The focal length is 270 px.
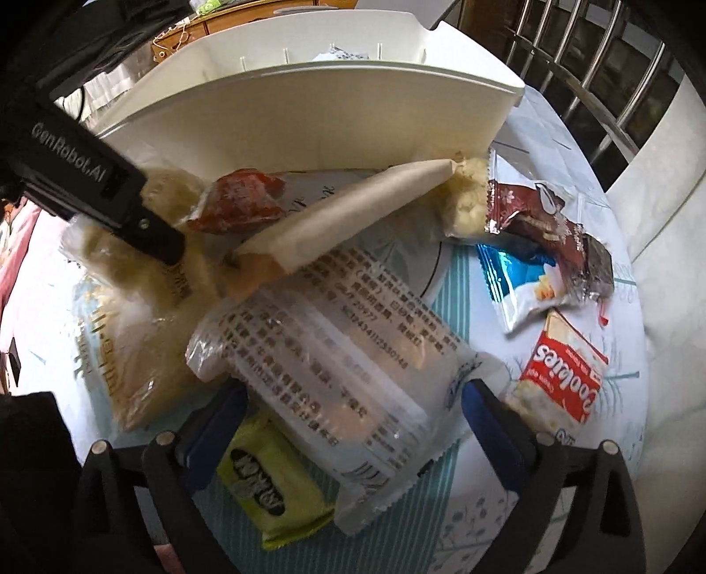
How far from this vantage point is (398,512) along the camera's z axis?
0.109 meters

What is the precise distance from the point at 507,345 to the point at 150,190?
0.709 feet

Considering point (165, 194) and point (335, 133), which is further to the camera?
point (335, 133)

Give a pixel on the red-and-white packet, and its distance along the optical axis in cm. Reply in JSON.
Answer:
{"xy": [561, 375], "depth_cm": 11.7}

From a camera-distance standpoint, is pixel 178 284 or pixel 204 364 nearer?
pixel 204 364

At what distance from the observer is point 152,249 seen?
10.3 cm

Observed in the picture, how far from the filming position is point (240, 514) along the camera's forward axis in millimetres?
106

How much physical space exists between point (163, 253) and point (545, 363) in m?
0.211

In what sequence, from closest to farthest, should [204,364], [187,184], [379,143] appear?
[204,364] < [187,184] < [379,143]

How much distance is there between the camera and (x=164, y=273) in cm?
11.9

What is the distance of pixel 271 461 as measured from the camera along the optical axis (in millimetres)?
105

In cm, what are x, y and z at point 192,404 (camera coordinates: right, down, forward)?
(-8.4, 5.2, 11.6)

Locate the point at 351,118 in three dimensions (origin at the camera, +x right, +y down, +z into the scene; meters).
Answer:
(-0.002, -0.107, 0.129)

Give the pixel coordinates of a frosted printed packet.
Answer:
(336,353)

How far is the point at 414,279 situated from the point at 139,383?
162mm

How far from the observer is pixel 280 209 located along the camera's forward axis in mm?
131

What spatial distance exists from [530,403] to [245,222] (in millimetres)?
179

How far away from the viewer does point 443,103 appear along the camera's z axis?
113mm

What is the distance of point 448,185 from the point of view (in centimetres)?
14.3
